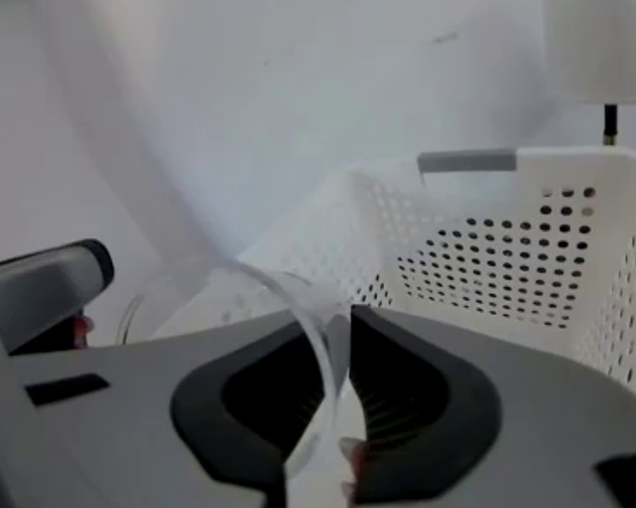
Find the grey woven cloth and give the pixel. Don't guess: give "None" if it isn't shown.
None
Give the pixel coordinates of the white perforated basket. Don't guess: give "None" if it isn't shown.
[557, 241]
